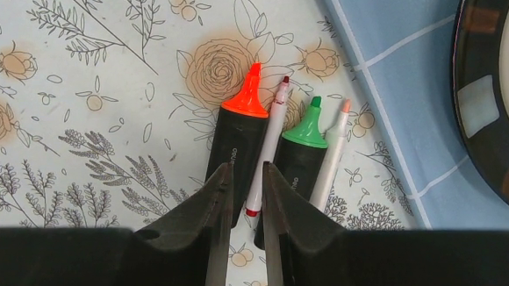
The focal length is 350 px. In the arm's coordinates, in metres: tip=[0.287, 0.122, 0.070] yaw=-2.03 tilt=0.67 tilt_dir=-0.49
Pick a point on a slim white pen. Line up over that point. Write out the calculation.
Slim white pen: pixel (278, 111)
Going straight down, the gripper lands at: (246, 145)
Gap right in the image ≈ 0.017 m
Gap up in the image ≈ 0.017 m
Image right, in the arm's axes = (cos(yaw), sin(yaw)) = (cos(-2.03), sin(-2.03)) = (-0.443, -0.896)
Image up, in the arm's axes = (-sin(yaw), cos(yaw)) = (0.896, -0.443)
Move = gap right × image right + gap up × image up = 0.017 × (-0.443, -0.896) + 0.017 × (0.896, -0.443) = (0.008, -0.023) m
New position = tip + move = (0.287, 0.122) + (0.008, -0.023) = (0.295, 0.099) m
Length of the move = √(0.008² + (-0.023)²) = 0.024 m
Lined up before moving (within 0.02 m)? 0.024 ≥ 0.02, so no
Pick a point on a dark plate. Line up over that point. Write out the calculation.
Dark plate: pixel (491, 54)
Going straight down, the gripper lands at: (246, 145)
Gap right in the image ≈ 0.126 m
Gap up in the image ≈ 0.049 m
Image right, in the arm's axes = (cos(yaw), sin(yaw)) = (cos(-2.03), sin(-2.03)) = (-0.443, -0.896)
Image up, in the arm's axes = (-sin(yaw), cos(yaw)) = (0.896, -0.443)
Move = gap right × image right + gap up × image up = 0.126 × (-0.443, -0.896) + 0.049 × (0.896, -0.443) = (-0.012, -0.135) m
New position = tip + move = (0.287, 0.122) + (-0.012, -0.135) = (0.275, -0.013) m
Length of the move = √((-0.012)² + (-0.135)²) = 0.136 m
Lined up before moving (within 0.02 m)? 0.136 ≥ 0.02, so no
